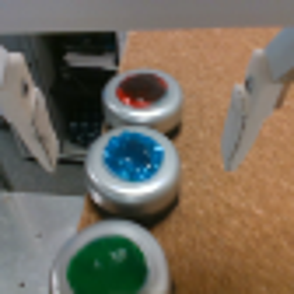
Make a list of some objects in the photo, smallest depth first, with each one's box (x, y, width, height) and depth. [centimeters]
- green push button: [66, 234, 81, 60], 20.4 cm
- blue push button: [102, 130, 62, 52], 25.4 cm
- red push button: [116, 74, 52, 34], 30.6 cm

